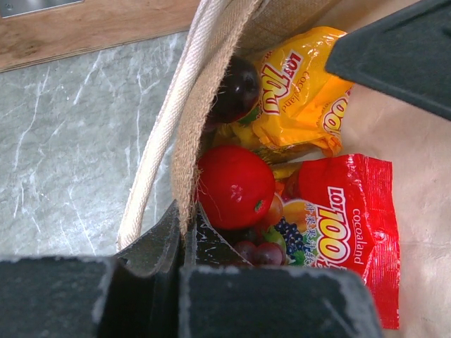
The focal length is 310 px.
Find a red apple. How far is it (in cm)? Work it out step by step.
Position in the image: (235, 184)
Edge pixels: (236, 145), (236, 229)
Span in pixels = 229 - 145 = 84 px
Physical span ~ 7.3 cm
Depth = focal length * physical span / span in pixels = 310 * 7.3 / 84 = 26.9 cm
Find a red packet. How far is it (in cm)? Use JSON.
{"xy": [340, 224], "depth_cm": 24.4}
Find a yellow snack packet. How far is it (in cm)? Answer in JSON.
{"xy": [299, 91], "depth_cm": 26.7}
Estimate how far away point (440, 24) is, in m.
0.093
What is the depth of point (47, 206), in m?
0.354
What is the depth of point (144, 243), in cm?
9.1
